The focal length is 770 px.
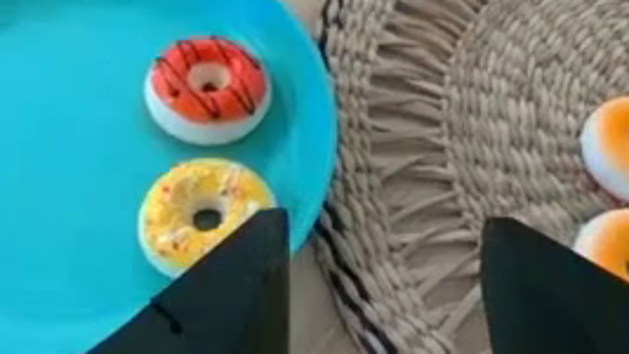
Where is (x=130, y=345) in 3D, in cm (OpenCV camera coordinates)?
(-1.6, 1.5, 6.8)

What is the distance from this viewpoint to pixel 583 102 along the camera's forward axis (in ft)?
1.111

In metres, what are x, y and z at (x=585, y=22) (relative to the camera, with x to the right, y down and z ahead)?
(0.132, -0.075, 0.364)

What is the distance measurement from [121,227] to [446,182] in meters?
0.129

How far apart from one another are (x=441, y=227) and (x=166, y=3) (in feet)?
0.505

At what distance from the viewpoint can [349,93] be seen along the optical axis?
12.87 inches

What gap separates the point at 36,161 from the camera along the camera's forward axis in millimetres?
295

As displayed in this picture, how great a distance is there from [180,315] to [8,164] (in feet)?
0.796

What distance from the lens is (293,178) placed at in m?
0.295

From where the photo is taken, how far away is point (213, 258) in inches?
3.51

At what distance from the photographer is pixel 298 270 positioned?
0.289m

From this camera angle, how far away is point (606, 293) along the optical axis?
3.20 inches

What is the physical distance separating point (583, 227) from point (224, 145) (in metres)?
0.147

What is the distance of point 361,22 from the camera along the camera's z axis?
0.348 m

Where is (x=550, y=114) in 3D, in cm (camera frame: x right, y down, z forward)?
(10.4, -2.8, 33.3)

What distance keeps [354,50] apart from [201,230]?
11.5 centimetres

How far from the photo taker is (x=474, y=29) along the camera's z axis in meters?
0.355

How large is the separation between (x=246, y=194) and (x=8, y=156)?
96 millimetres
